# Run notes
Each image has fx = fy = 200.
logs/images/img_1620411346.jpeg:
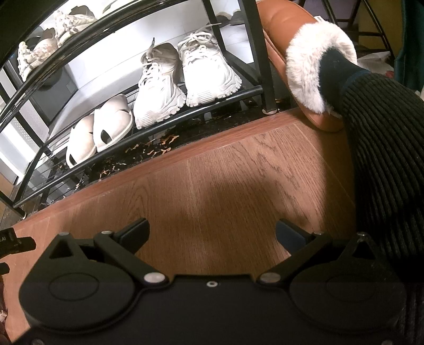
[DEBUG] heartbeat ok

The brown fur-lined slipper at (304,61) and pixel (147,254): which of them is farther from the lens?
pixel (147,254)

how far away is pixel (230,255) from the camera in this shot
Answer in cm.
~20.5cm

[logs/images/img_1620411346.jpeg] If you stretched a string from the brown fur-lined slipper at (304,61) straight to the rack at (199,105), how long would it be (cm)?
~17.4cm

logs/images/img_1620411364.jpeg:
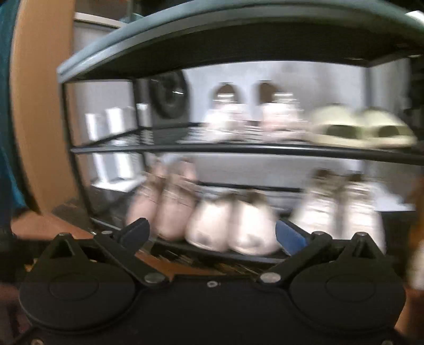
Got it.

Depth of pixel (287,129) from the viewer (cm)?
~24.2cm

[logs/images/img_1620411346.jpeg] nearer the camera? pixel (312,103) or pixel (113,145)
pixel (312,103)

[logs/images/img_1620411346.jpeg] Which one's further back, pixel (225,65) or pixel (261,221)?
pixel (225,65)

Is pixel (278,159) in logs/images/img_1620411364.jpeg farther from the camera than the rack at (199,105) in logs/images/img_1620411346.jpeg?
yes

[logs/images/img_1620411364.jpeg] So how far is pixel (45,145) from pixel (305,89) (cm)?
~169.6cm

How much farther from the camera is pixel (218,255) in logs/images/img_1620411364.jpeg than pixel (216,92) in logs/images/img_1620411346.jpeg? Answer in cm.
5.3cm

